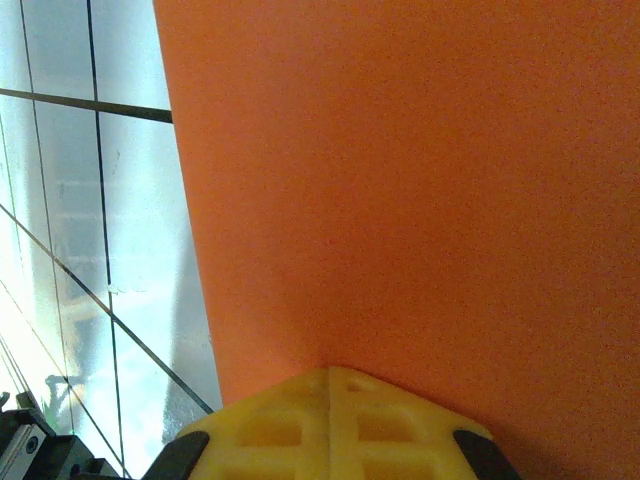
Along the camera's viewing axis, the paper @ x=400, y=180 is 69 millimetres out.
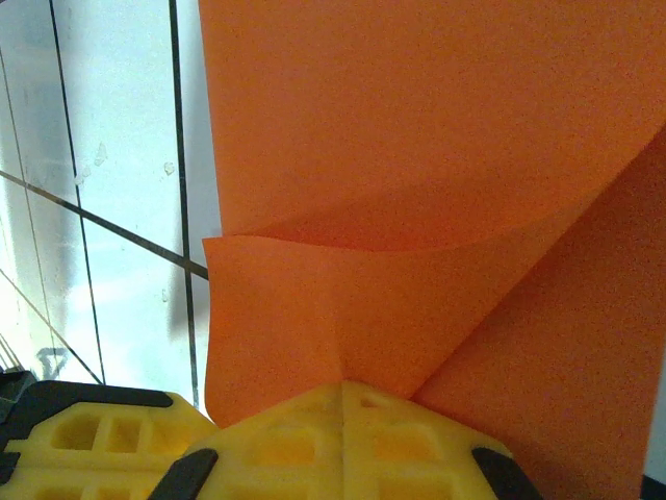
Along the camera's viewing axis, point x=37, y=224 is 255 millimetres out.
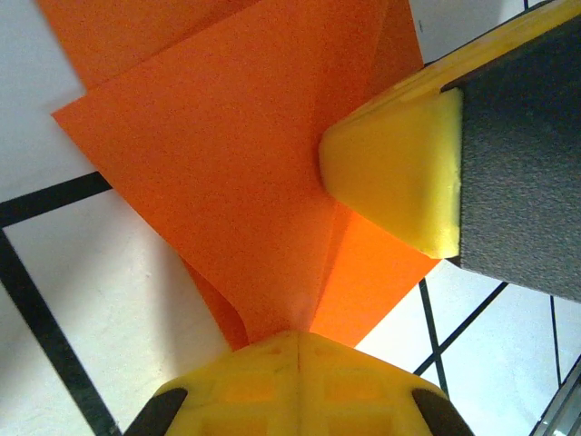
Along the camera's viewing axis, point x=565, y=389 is 219 millimetres out.
